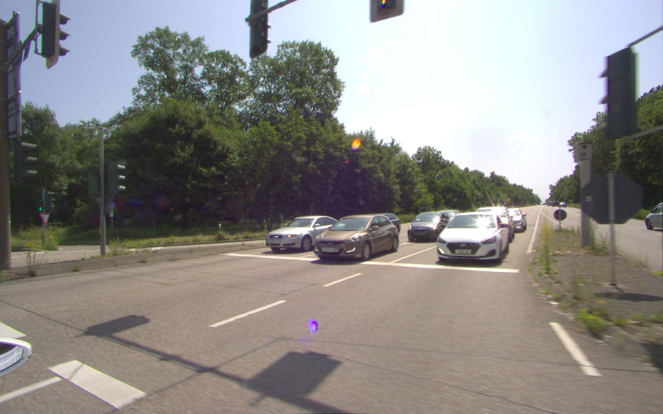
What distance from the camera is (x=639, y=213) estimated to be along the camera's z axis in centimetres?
599

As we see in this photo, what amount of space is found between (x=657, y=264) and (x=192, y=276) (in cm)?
1221

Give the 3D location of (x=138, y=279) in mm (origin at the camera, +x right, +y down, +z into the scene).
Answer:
(-4860, 1600, 8509)

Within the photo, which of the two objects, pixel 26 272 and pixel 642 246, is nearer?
pixel 26 272

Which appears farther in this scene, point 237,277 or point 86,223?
point 86,223

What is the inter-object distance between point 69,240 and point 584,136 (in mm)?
70870

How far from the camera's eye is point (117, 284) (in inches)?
310

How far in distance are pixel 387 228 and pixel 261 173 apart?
20270mm

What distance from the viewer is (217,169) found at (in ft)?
96.0

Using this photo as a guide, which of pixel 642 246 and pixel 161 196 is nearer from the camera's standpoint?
pixel 642 246

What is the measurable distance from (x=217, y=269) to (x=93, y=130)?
45.2 m

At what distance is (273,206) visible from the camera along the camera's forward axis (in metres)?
33.7

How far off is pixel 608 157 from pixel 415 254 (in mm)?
59730

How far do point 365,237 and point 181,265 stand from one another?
5.99 m

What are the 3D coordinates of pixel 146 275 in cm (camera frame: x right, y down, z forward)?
(-495, 160, 907)

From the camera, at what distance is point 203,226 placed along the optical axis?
1072 inches

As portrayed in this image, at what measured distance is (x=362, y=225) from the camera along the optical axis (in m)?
13.1

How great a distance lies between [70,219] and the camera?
101ft

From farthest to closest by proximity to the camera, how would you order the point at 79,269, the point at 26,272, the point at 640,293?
the point at 79,269 → the point at 26,272 → the point at 640,293

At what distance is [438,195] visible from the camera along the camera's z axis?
68.3m

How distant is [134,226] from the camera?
26.8m

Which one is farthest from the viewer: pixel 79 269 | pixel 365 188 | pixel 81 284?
pixel 365 188

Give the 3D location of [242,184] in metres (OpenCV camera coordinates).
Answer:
(-8.11, -2.53, 30.78)
